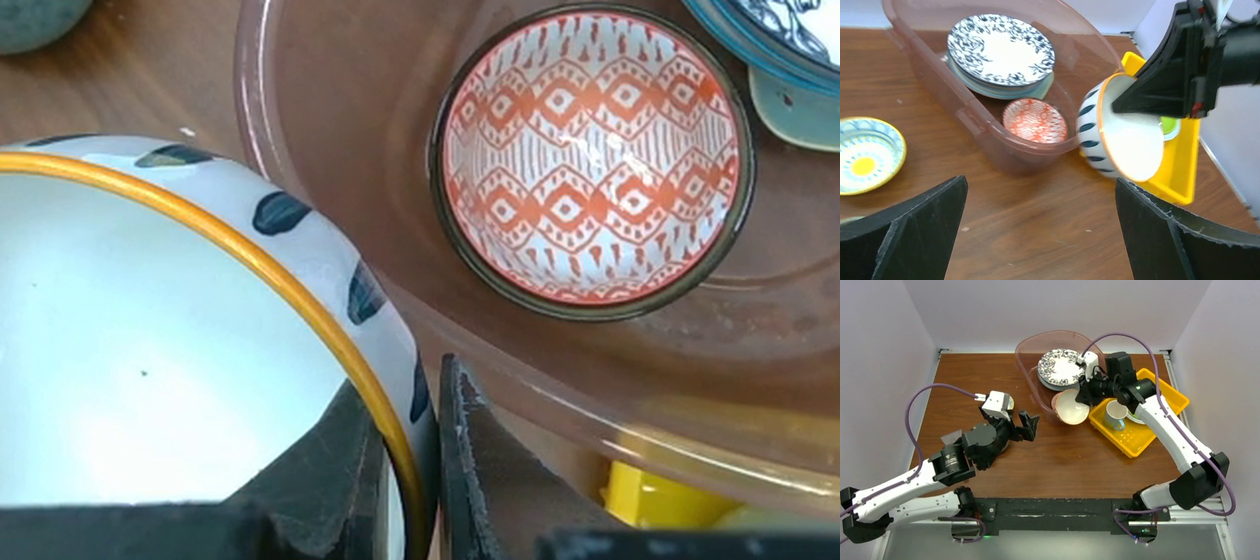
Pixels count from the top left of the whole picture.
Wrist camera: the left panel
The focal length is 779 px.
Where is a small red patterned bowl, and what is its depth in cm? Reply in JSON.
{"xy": [593, 162], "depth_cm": 35.5}
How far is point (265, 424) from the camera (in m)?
0.16
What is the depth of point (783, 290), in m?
0.36
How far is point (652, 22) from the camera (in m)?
0.31
